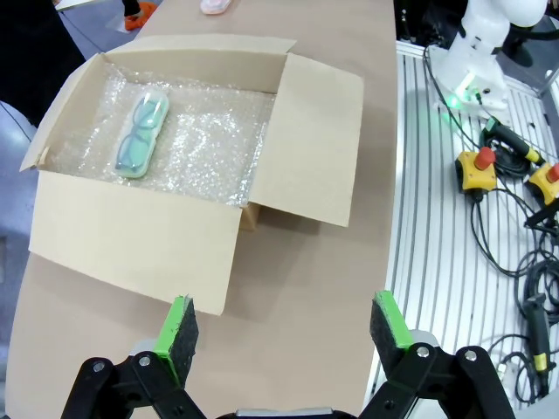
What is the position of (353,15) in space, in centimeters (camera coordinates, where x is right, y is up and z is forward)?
(17.4, 46.7, 62.7)

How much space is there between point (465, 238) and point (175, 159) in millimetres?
583

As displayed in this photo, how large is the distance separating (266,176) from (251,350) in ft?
0.75

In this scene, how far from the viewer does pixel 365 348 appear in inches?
15.30

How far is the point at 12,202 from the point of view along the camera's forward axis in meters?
1.51

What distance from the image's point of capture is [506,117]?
682 millimetres

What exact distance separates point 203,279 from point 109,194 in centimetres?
17.1

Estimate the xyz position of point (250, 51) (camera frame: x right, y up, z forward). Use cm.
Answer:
(-4.5, 25.6, 45.4)

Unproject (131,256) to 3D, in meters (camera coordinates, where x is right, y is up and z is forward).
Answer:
(-0.185, -0.052, 0.365)

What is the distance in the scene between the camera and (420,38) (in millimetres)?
1637

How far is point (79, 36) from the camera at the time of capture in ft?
6.53

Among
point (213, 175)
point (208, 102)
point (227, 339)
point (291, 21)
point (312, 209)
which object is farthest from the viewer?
point (291, 21)

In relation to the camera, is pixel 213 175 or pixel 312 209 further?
pixel 213 175

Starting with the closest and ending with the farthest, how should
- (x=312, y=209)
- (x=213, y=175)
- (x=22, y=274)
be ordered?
(x=312, y=209) < (x=213, y=175) < (x=22, y=274)

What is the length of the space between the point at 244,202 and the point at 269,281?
12.0 cm

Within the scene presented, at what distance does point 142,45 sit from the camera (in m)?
0.48

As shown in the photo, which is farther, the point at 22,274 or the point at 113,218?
the point at 22,274

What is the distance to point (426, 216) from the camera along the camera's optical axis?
1.988ft

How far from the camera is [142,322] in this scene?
16.13 inches

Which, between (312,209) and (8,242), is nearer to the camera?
(312,209)

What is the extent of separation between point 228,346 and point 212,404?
87 mm

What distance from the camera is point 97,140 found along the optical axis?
1.664 feet

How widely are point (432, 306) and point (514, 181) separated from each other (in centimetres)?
40.2
